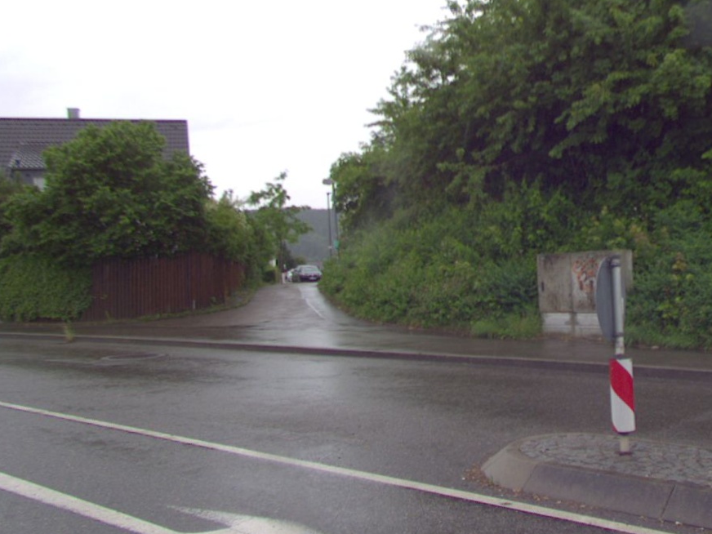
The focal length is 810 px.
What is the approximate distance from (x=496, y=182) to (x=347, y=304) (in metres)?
5.16

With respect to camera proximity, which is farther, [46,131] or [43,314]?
[46,131]

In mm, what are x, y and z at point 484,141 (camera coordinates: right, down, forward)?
(3342, -3158, 20819)

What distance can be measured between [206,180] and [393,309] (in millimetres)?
8345

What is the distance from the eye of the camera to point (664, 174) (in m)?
15.8

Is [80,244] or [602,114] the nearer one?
[602,114]

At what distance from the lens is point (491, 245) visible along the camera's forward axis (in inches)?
695

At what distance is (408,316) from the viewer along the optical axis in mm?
18396

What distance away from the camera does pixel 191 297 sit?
24.8 m

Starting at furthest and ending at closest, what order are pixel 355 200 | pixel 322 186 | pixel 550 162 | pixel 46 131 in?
pixel 46 131 > pixel 355 200 > pixel 322 186 > pixel 550 162

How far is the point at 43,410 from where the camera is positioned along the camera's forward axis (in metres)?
10.1

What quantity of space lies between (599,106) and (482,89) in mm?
2648

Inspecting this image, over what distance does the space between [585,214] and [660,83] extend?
3435 millimetres

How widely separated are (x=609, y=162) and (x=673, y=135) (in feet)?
5.03

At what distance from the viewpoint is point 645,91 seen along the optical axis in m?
14.9

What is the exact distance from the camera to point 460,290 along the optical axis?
17.2 meters

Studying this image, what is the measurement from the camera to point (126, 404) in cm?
1024

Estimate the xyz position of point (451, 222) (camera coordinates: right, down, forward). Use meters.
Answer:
(2.57, -1.15, 21.63)

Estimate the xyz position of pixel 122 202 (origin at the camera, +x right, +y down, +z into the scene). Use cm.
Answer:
(-619, -172, 2349)

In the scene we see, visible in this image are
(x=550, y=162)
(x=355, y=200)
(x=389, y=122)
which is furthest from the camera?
(x=355, y=200)

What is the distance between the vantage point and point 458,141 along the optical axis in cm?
2000

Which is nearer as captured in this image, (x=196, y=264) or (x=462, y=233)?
(x=462, y=233)

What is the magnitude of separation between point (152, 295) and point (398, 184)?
10.9 metres
